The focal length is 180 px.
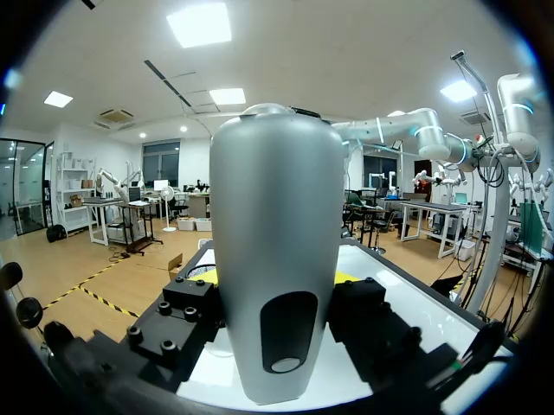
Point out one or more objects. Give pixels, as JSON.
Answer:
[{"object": "probe", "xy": [277, 260]}]

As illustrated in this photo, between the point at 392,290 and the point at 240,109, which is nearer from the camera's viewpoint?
the point at 392,290

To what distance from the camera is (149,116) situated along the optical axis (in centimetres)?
305.5

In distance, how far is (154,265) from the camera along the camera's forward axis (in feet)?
6.012

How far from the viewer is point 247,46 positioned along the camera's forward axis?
151.6cm

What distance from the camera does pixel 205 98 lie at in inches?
111.14

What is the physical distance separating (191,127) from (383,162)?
5.655 metres

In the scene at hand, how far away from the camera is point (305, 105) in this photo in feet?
10.985

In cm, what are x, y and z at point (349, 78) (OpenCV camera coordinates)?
(108.4, -185.1, 213.1)

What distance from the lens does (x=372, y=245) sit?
107.75 inches

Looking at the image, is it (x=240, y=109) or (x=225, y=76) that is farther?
(x=240, y=109)

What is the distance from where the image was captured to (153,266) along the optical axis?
71.04 inches

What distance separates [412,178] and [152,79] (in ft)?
23.267

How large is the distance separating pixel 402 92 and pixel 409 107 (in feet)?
2.265

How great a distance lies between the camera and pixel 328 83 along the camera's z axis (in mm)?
2401

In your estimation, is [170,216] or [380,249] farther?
[170,216]

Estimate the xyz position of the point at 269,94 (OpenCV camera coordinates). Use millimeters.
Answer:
(-131, -1933, 2906)

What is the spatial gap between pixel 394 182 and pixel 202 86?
17.992ft
